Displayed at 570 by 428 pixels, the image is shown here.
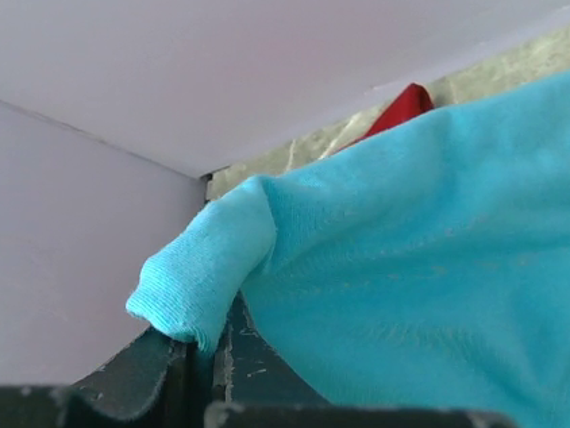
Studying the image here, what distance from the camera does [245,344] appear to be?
98mm

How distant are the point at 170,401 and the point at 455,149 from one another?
160mm

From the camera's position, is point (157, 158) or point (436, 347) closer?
point (436, 347)

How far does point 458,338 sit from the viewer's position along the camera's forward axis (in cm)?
19.3

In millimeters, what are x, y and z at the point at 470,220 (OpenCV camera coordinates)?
(65, 3, 194)

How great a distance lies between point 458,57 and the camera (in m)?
0.337

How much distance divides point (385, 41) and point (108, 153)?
301 mm

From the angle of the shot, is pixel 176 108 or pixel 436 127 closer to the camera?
pixel 436 127

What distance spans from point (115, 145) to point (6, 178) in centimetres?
11.3

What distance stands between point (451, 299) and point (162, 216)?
0.398m

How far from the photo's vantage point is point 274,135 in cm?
46.0

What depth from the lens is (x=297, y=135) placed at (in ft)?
1.455

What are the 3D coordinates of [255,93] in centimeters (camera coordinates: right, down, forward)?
(-2.3, -9.1, 40.5)

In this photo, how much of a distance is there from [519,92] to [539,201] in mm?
47

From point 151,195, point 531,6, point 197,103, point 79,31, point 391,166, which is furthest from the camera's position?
point 151,195

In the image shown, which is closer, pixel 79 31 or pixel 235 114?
pixel 79 31

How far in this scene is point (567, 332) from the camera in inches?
7.95

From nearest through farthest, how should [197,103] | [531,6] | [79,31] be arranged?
[531,6] < [79,31] < [197,103]

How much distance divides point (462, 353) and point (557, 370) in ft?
0.121

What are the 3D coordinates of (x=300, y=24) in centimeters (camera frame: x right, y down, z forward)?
(0.9, -11.4, 32.7)

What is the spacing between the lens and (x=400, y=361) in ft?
0.596

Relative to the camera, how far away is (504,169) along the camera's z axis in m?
0.205

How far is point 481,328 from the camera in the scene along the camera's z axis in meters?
0.197
